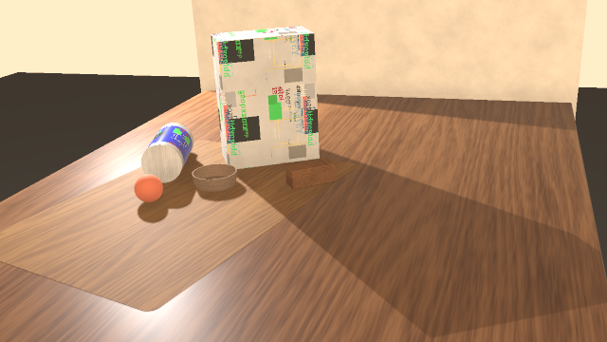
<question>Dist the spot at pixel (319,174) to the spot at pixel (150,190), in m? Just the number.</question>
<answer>0.260</answer>
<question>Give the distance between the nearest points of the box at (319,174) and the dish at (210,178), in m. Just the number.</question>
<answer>0.080</answer>
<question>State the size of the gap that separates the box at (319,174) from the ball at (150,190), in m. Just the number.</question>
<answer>0.192</answer>
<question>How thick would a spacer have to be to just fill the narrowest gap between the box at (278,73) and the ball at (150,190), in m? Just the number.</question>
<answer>0.139</answer>
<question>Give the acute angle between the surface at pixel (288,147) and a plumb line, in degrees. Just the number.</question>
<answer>0</answer>
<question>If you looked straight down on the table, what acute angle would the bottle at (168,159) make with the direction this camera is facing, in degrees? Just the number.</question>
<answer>1</answer>
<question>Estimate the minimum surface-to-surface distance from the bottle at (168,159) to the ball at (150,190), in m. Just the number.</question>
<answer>0.054</answer>
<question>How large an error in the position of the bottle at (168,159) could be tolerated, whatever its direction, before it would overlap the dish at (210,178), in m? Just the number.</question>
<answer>0.022</answer>
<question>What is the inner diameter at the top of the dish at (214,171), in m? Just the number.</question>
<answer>0.068</answer>
